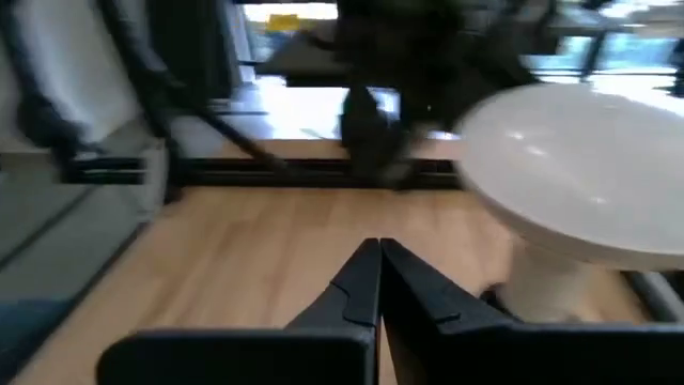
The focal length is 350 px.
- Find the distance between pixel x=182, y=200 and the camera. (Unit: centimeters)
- It's roughly 64 centimeters from the lens.
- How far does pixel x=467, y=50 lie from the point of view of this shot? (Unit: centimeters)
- Pixel x=467, y=50 sits about 21 centimeters away.
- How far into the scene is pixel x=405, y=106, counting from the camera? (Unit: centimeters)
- I'd say 24 centimeters.
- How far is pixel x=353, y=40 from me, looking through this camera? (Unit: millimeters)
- 254 millimeters, roughly.
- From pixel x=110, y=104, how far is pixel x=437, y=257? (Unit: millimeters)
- The distance is about 3075 millimeters.
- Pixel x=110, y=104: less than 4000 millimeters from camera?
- yes
